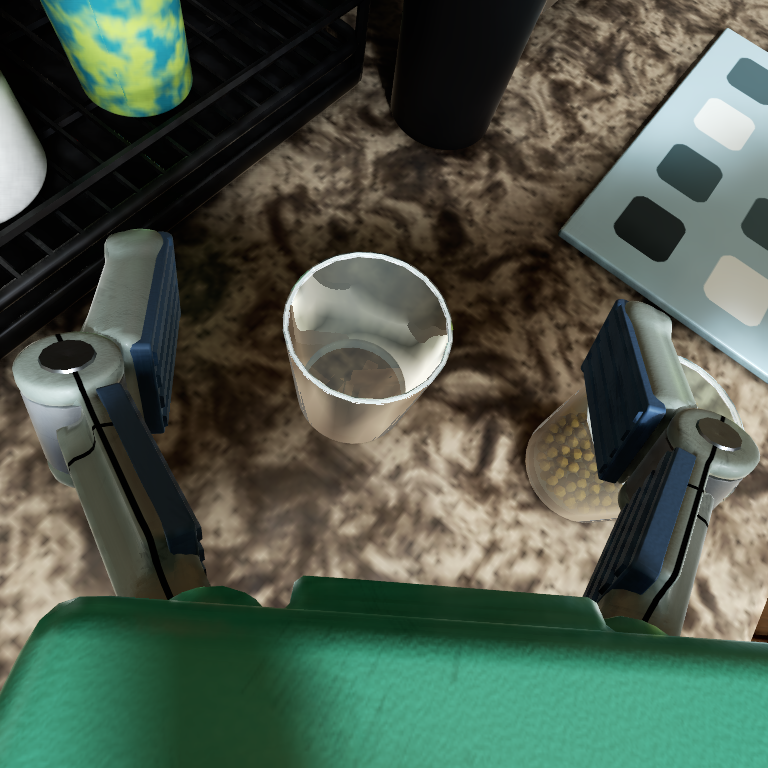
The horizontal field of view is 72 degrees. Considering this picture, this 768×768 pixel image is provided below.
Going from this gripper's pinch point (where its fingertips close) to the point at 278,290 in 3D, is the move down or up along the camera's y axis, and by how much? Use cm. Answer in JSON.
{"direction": "up", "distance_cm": 3.8}

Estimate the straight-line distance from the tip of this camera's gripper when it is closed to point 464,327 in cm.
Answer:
19.3

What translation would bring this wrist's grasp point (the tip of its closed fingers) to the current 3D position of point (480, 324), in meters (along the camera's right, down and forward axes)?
(0.055, -0.020, 0.189)

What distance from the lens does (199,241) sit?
0.31 metres

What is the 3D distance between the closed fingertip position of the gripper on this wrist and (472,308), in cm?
20.1

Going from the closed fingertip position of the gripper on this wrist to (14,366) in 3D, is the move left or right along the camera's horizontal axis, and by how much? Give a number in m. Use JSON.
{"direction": "left", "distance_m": 0.058}

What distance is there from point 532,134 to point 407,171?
0.344 ft

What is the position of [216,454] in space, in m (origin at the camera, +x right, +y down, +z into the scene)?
(-0.085, 0.036, 0.264)

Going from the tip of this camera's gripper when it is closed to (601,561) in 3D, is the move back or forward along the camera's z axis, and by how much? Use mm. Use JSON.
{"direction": "back", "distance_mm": 35}

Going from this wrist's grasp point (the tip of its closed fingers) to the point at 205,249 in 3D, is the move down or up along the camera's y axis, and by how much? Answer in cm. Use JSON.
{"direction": "up", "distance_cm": 6.3}

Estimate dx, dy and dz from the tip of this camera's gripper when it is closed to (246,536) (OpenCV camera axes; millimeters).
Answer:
(-69, 90, 126)

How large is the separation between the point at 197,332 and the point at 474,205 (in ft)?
0.64

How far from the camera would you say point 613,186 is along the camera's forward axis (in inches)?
14.32

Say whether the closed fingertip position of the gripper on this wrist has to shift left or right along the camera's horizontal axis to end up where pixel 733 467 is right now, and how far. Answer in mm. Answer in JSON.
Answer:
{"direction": "right", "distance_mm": 55}

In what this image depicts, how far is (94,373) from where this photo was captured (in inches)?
3.11

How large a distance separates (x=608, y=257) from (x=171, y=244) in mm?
300

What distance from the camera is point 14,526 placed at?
23.9cm

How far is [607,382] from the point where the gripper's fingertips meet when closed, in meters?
0.05

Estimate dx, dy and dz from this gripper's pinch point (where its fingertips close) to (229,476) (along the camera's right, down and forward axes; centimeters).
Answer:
(-8.0, 6.2, 13.5)

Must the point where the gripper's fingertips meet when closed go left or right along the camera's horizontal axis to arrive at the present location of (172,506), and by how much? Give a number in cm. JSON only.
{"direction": "left", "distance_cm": 3.0}
